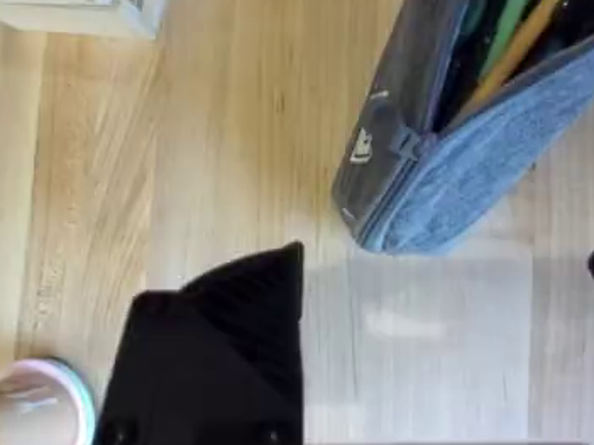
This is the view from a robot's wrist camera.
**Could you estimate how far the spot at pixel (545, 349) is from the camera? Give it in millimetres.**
I'd estimate 323 mm.

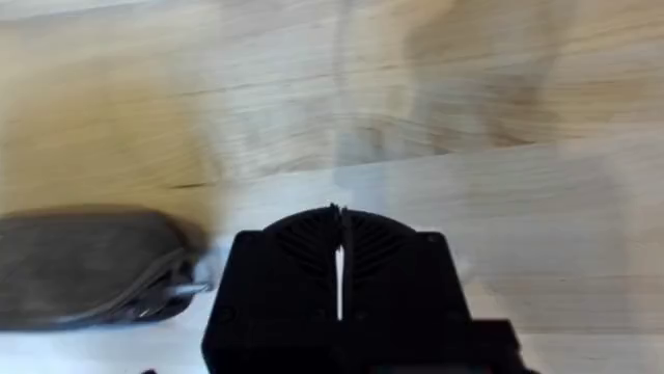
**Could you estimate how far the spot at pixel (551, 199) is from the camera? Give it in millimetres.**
I'd estimate 226 mm.

